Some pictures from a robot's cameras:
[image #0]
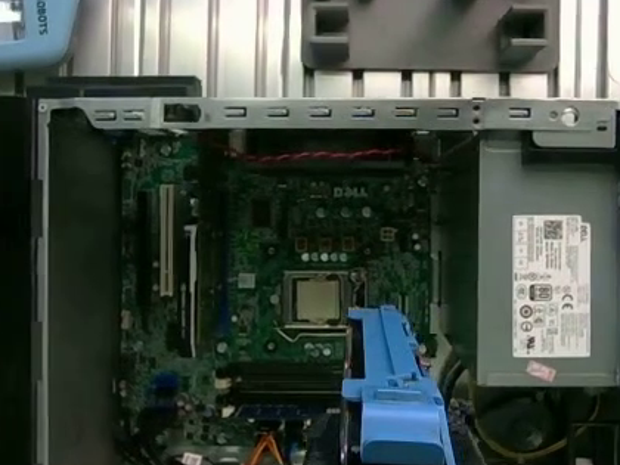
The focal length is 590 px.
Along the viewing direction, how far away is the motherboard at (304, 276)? Approximately 46 cm.
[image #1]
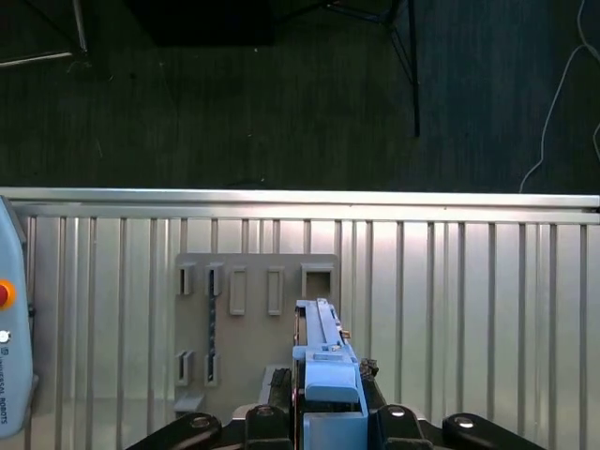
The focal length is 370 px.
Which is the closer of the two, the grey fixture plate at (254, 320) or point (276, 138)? The grey fixture plate at (254, 320).
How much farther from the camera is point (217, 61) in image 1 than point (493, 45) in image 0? 84 cm.
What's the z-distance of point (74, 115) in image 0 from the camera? Approximately 32 cm.
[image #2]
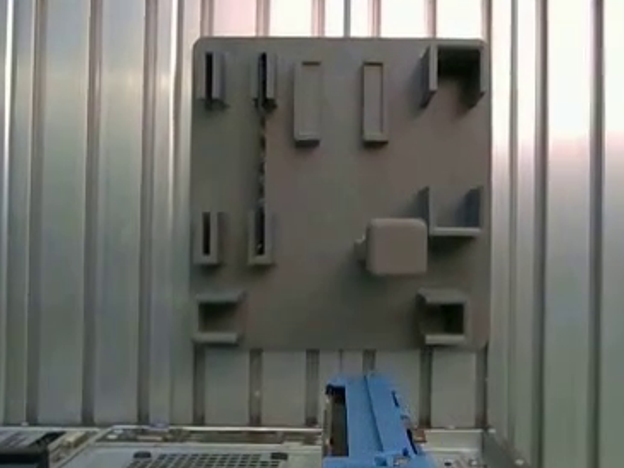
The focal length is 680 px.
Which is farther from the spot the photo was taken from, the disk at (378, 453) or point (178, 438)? Point (178, 438).
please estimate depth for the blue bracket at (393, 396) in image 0 Approximately 15 cm.
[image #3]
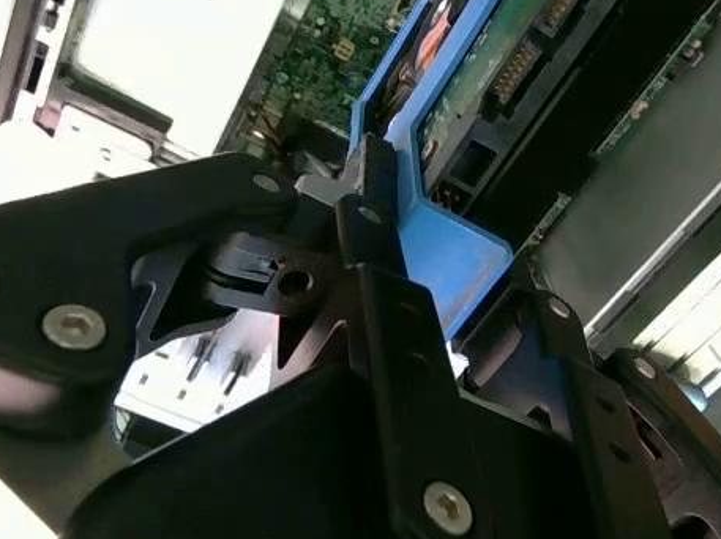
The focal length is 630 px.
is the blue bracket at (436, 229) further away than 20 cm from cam Nope.
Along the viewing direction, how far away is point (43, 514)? Approximately 6 cm.
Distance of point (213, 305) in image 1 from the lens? Approximately 45 cm.
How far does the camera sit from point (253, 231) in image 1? Approximately 47 cm.
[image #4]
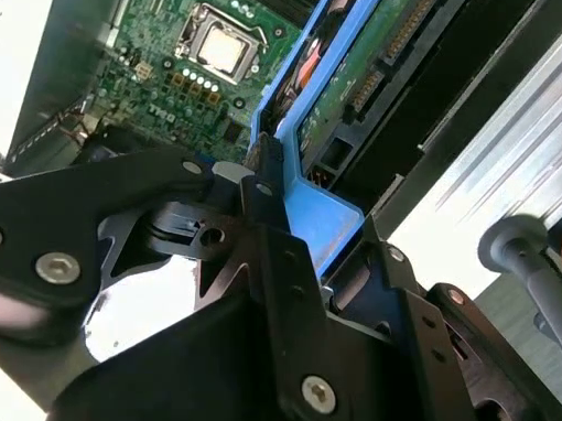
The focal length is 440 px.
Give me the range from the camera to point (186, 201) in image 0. Approximately 46 cm.
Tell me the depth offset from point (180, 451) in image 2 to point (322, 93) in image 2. Approximately 6 cm.
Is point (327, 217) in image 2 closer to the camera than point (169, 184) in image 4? Nope.
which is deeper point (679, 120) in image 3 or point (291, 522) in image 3 Point (679, 120) in image 3.
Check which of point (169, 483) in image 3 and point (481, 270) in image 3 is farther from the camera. Point (481, 270) in image 3.
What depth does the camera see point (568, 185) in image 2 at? Approximately 47 cm.
